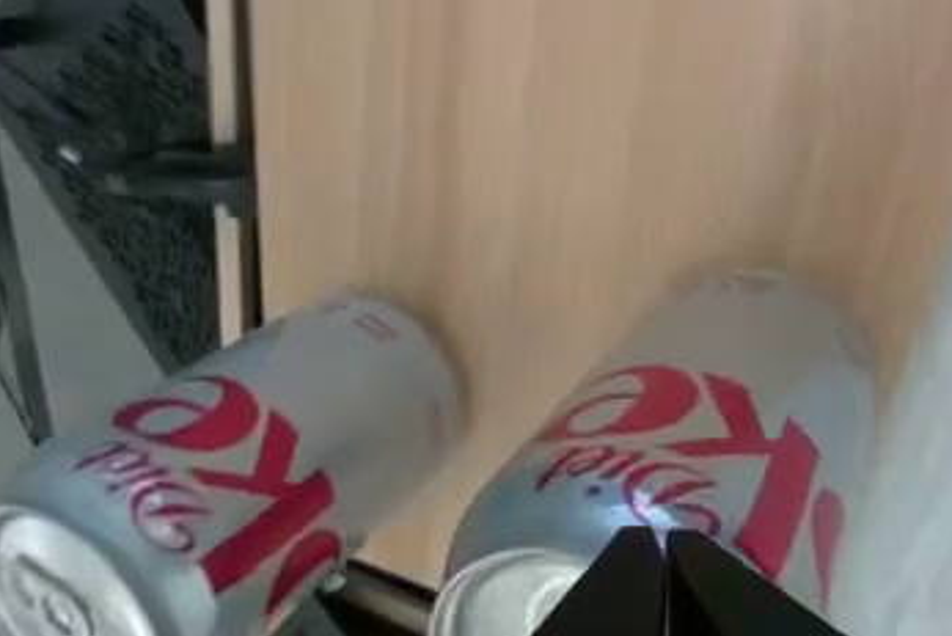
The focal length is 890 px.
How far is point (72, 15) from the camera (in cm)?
67.4
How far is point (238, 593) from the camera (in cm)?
18.6
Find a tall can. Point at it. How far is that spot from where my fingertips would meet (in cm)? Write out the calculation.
Where the fingertips would meet: pixel (657, 569), depth ≈ 11.0 cm
Tall can: pixel (177, 516), depth ≈ 17.9 cm
Forward = object depth − fingertip depth = 17.9 − 11.0 = 6.9 cm
Right of the fingertips ≈ -9.0 cm
Down from the fingertips ≈ 0.2 cm
Straight-line distance = √(forward² + right² + down²) = √(6.9² + (-9.0)² + 0.2²) = 11.3 cm
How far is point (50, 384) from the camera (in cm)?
190.0
